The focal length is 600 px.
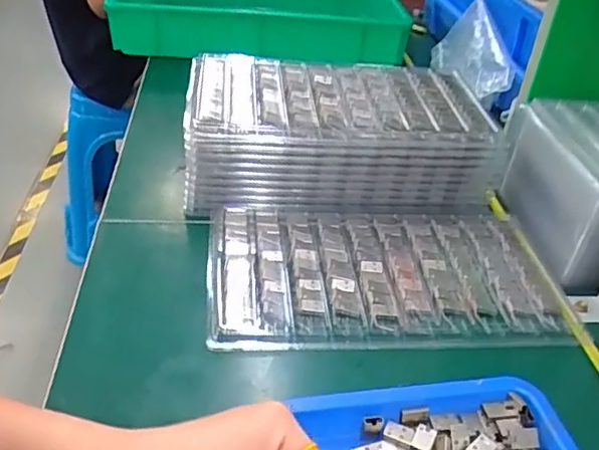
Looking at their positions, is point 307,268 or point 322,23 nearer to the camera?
point 307,268

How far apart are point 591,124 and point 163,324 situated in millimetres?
451

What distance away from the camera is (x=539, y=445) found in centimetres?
36.8

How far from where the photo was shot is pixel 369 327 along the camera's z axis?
0.457m

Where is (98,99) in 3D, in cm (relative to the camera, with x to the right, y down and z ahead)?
(-46.9, -29.3, 140.4)

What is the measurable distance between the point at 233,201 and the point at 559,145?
12.77 inches

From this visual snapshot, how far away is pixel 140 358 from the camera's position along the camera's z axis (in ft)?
1.395

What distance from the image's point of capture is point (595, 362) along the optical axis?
453 mm

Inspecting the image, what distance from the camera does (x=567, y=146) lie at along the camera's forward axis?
610mm

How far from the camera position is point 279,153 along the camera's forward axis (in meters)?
0.546

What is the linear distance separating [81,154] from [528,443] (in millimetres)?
1397

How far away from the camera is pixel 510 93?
28.71 inches

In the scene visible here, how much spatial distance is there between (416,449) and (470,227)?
0.876ft

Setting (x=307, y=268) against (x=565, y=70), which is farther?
(x=565, y=70)

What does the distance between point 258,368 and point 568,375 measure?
0.232m

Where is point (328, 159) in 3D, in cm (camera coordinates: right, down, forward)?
(2.6, -6.0, 55.0)

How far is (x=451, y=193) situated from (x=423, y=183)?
30 mm

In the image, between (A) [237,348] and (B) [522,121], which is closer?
(A) [237,348]

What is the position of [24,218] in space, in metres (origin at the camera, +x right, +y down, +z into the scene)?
(-0.834, -0.020, 1.820)

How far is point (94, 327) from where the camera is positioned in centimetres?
44.8

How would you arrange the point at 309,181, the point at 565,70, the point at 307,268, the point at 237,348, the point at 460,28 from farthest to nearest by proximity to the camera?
the point at 460,28 > the point at 565,70 > the point at 309,181 > the point at 307,268 > the point at 237,348

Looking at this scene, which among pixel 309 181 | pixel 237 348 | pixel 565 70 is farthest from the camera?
pixel 565 70

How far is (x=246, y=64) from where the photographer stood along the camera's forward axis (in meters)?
0.642
